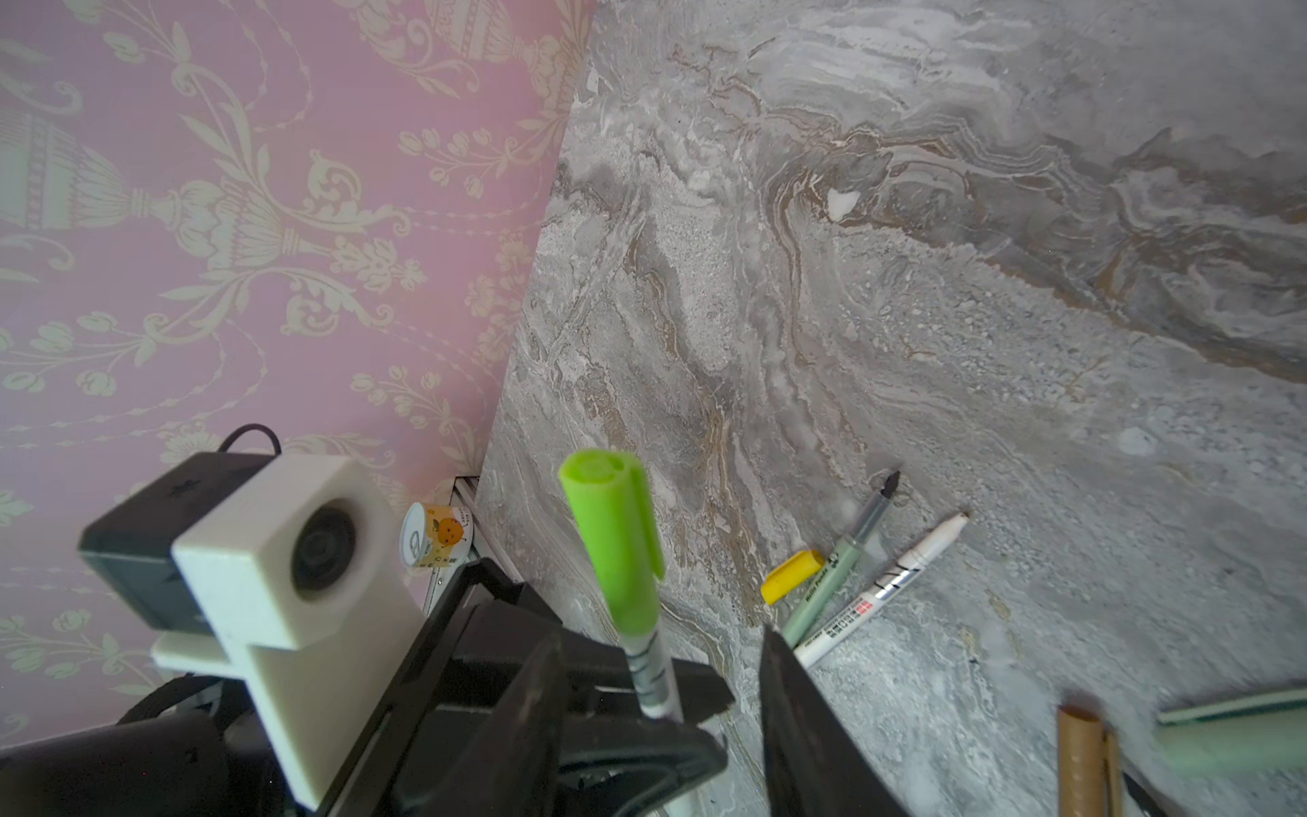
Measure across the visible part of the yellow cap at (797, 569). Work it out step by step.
Physical span ≈ 4.3 cm
Opposite edges: (762, 595), (820, 553)
Apparent span = √((820 - 762)² + (595 - 553)²) = 72 px
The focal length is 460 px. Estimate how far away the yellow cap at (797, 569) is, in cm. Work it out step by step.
Distance from the camera = focal length × physical span / apparent span = 460 × 4.3 / 72 = 27.5 cm
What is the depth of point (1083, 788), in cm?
17.1
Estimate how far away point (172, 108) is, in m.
0.392
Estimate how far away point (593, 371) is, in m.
0.442
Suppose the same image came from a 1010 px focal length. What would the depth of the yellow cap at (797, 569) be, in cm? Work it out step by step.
Distance from the camera = focal length × physical span / apparent span = 1010 × 4.3 / 72 = 60.3 cm
